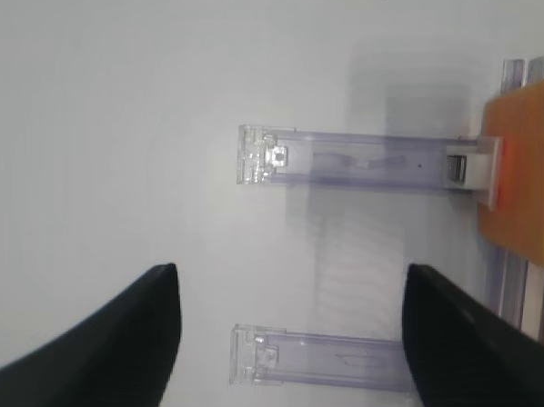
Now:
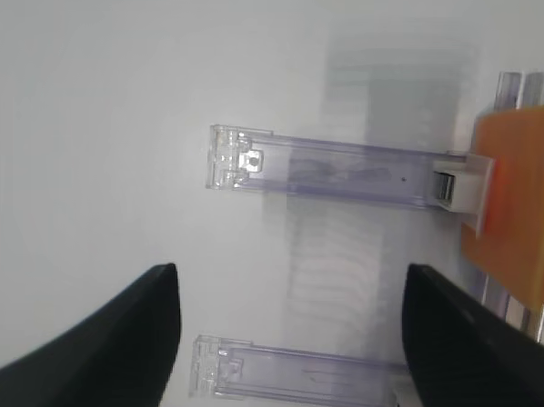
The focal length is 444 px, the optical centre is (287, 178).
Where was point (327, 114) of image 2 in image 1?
[344, 109]
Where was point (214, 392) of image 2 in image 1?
[252, 378]
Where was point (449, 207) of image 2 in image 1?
[463, 185]
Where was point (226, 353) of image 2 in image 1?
[262, 340]
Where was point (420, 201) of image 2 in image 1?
[437, 185]
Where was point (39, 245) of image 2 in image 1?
[88, 246]
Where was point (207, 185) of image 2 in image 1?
[238, 181]
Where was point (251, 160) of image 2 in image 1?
[277, 155]
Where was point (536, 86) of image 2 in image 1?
[538, 70]
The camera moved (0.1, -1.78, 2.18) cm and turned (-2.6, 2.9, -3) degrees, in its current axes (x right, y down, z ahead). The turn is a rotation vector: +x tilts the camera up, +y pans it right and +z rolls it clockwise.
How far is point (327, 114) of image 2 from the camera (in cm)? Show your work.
Same point in image 1: (344, 109)
Lens distortion: small
Without the rotation = (344, 109) rotated by (2.6, -2.9, 3) degrees = (326, 91)
Parallax in y = 91 - 114 = -23 px
Pixels from centre = 91 - 178 = -87 px
Depth = (focal length * move down - pixels from centre * move ahead) / parallax = (444 * (-1.78) - (-87) * 2.18) / (-23) = (-790.32 - (-189.66)) / (-23) = -600.66 / (-23) = 26.1 cm
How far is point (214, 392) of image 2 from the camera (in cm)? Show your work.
Same point in image 1: (252, 378)
Lens distortion: small
Without the rotation = (252, 378) rotated by (2.6, -2.9, 3) degrees = (220, 353)
Parallax in y = 353 - 392 = -39 px
Pixels from centre = 353 - 178 = 175 px
Depth = (focal length * move down - pixels from centre * move ahead) / parallax = (444 * (-1.78) - 175 * 2.18) / (-39) = (-790.32 - 381.5) / (-39) = -1171.82 / (-39) = 30.0 cm
